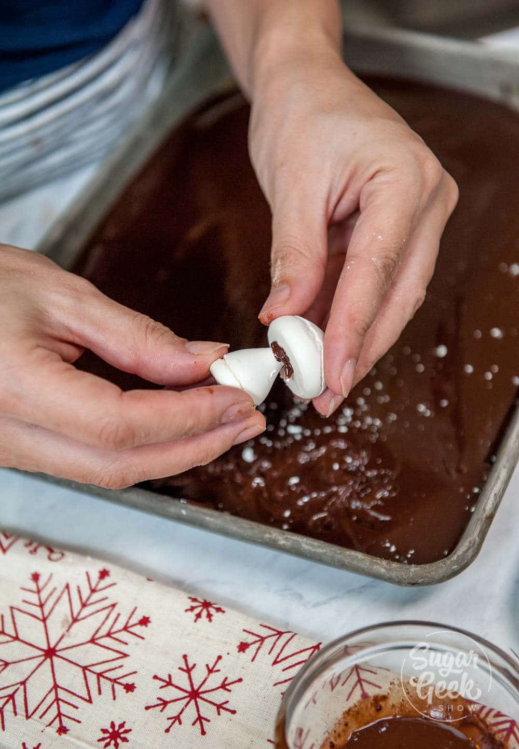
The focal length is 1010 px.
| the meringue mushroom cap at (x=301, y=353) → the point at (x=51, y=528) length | 14.2 cm |
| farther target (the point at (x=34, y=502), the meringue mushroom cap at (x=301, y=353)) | the point at (x=34, y=502) |
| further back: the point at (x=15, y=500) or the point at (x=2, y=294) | the point at (x=15, y=500) |
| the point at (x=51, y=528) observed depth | 44.5 cm |
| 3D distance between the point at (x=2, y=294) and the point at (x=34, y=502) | 10.9 cm |
